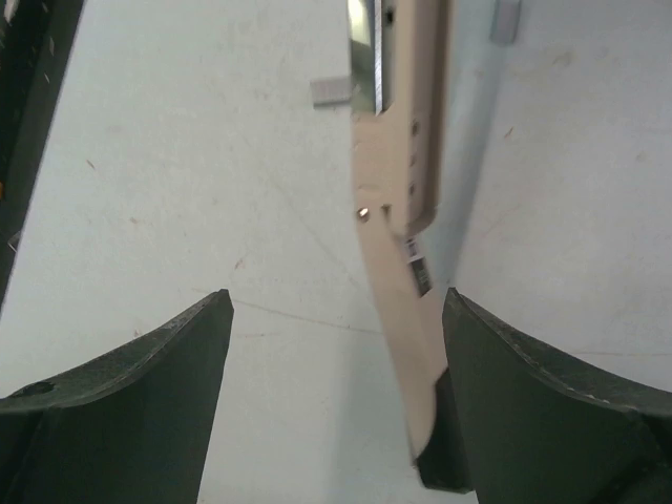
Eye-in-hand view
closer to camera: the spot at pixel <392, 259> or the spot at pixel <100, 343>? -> Closer: the spot at pixel <392, 259>
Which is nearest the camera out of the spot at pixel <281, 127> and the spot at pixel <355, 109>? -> The spot at pixel <355, 109>, by the look of it.
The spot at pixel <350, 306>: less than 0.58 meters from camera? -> Yes
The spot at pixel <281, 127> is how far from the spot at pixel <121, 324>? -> 0.134 meters or so.
